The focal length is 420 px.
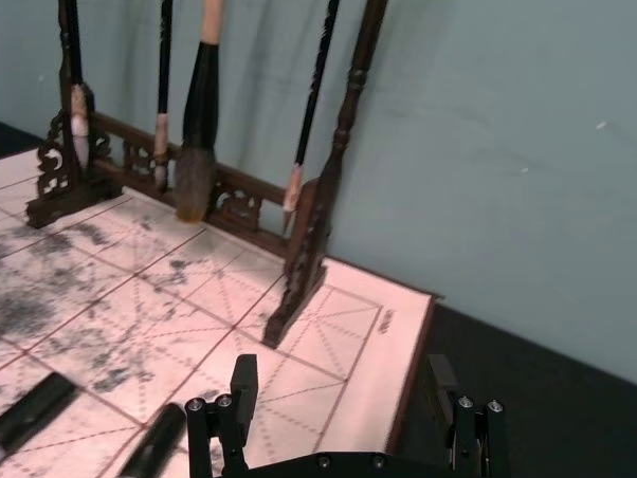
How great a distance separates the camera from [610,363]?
399mm

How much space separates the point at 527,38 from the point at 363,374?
0.294 metres

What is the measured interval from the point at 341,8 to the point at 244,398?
1.111 ft

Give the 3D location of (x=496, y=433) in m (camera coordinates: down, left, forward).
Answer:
(0.059, -0.054, 0.124)

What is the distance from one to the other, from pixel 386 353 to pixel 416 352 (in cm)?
2.6

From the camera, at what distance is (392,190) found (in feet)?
1.338

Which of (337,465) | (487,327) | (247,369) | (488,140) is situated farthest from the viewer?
(487,327)

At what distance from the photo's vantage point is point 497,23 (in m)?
0.325

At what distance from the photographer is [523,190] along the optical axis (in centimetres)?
36.7

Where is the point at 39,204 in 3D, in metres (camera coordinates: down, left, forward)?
(-0.031, 0.253, 0.377)

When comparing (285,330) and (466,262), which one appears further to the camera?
(466,262)

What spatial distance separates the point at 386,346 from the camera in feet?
1.149

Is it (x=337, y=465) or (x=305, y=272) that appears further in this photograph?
(x=305, y=272)

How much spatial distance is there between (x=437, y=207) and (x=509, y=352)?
0.489 ft

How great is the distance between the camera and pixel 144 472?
21.9 centimetres

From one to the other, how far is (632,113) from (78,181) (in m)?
0.488

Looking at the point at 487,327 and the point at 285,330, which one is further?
the point at 487,327

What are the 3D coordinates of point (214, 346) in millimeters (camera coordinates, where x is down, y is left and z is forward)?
(81, 79, 315)

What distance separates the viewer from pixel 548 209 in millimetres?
365

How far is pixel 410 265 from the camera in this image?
0.431 m

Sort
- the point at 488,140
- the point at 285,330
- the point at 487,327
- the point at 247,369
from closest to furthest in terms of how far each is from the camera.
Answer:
the point at 247,369 → the point at 285,330 → the point at 488,140 → the point at 487,327

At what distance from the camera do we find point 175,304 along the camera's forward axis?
34.2cm

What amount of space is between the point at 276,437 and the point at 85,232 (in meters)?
0.269
